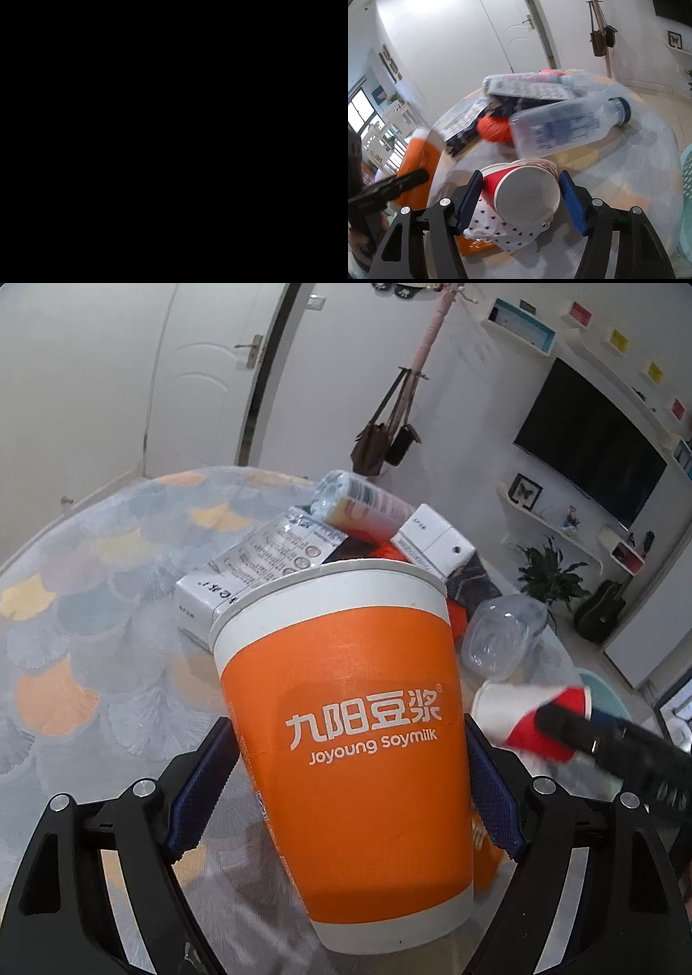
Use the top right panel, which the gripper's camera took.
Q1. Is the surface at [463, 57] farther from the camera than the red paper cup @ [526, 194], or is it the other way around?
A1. the surface at [463, 57]

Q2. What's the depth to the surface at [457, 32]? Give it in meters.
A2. 1.366 meters

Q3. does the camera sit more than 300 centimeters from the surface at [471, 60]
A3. nope

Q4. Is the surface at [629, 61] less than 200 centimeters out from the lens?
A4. yep

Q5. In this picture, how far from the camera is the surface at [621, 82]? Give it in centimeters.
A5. 134.6 centimeters

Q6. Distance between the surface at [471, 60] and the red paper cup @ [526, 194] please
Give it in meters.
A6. 2.049 meters

